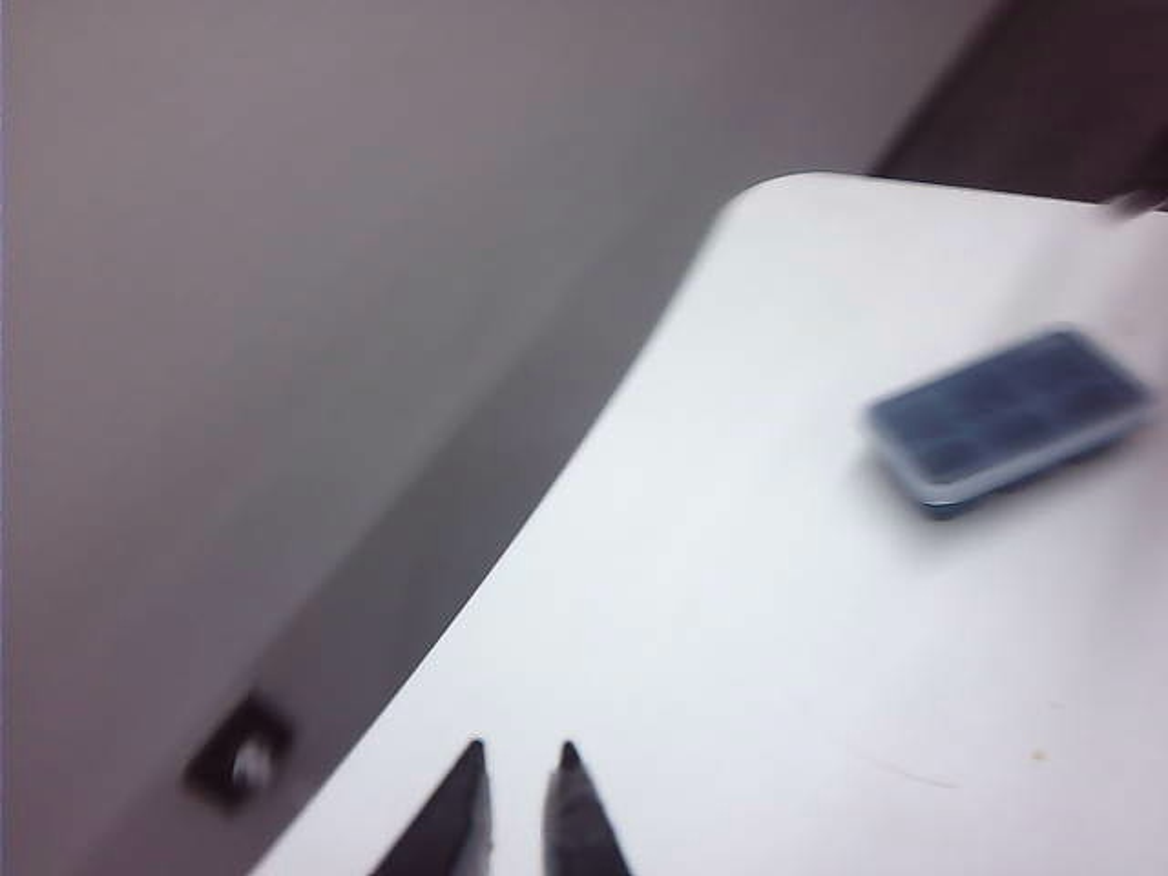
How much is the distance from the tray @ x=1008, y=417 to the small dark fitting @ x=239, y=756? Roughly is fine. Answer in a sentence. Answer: That's roughly 695mm.
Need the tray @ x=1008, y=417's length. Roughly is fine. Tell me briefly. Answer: About 119mm.
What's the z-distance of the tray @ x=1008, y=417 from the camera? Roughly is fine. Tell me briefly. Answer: 382mm, roughly.
